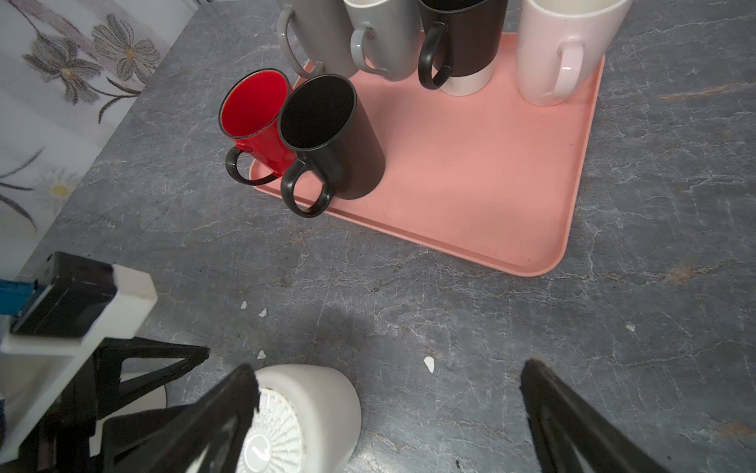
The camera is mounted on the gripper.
### With the photo rotated by one half turn, is the red cup at (253,102) to the right or left of the handle at (431,82)?
right

### In a selfie-style mirrored version of this photo, is the red cup at (253,102) on the left side?
no

